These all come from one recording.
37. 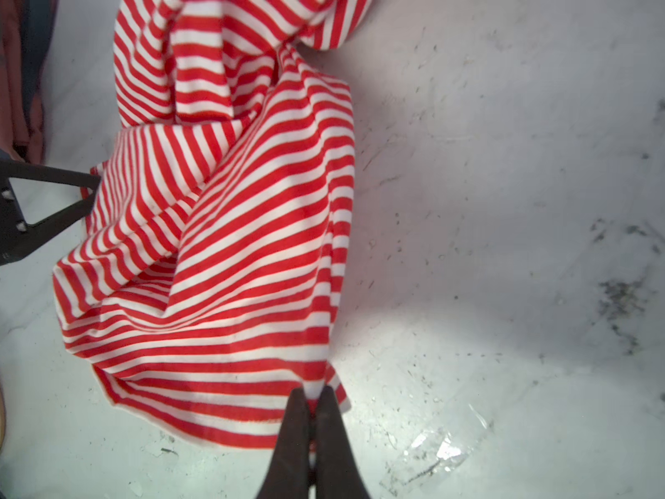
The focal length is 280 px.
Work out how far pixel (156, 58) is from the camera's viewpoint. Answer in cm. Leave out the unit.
12.5
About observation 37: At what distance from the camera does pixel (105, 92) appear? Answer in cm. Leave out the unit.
23.9
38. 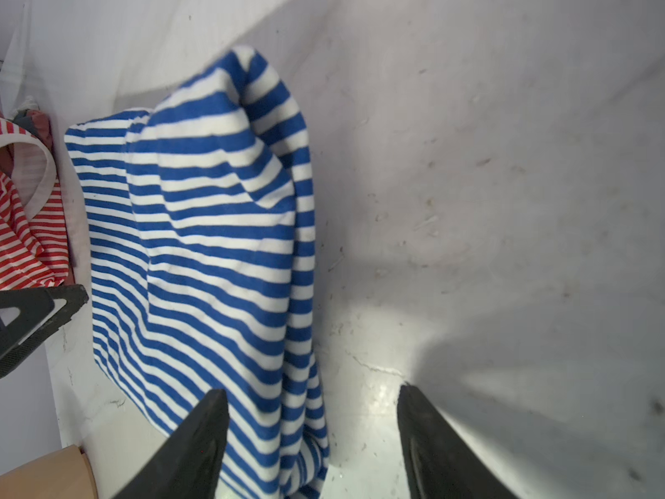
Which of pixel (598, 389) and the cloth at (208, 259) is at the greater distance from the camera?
cloth at (208, 259)
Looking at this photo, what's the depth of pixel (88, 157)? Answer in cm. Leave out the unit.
17.2
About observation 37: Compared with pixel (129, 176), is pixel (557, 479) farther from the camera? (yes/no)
No.
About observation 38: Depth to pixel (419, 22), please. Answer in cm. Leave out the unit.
8.6
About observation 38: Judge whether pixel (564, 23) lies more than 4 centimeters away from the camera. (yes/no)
Yes.
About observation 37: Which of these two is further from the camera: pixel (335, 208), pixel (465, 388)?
pixel (465, 388)
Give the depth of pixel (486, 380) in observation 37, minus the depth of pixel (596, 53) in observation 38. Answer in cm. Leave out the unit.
6.8
